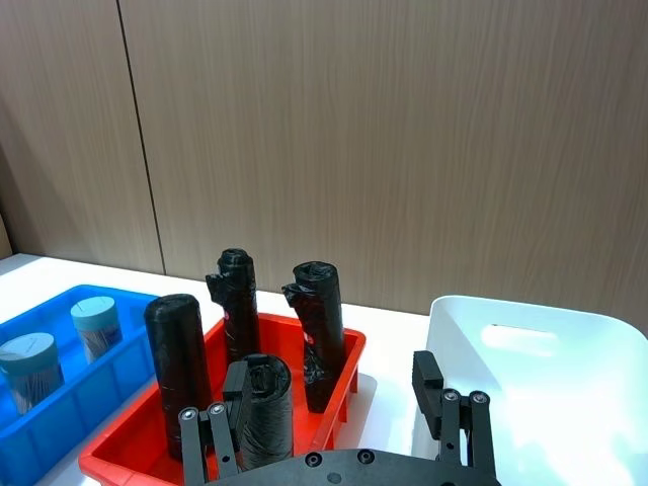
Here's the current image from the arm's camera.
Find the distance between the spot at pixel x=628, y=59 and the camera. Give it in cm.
44.2 centimeters
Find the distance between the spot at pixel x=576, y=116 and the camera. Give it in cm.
47.6 centimeters
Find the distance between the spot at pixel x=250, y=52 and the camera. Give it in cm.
56.3 centimeters
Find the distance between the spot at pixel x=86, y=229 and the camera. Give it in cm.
77.6 centimeters
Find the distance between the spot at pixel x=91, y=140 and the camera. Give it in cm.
69.5 centimeters
